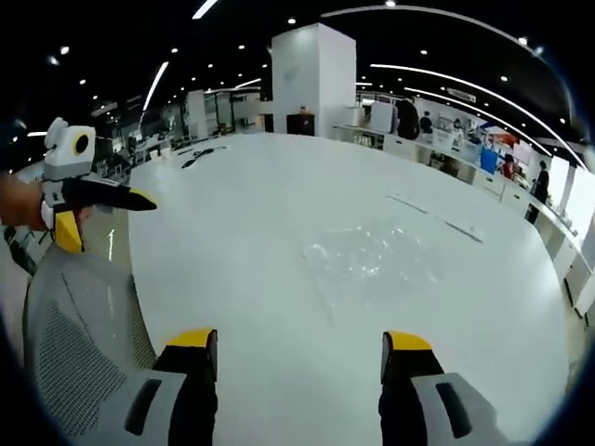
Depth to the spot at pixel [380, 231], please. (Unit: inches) 13.5
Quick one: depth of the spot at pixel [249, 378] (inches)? 5.9
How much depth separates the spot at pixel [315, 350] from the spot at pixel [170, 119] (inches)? 148.8
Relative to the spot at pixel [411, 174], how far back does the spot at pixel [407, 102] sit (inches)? 46.1
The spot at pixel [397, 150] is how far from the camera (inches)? 78.0
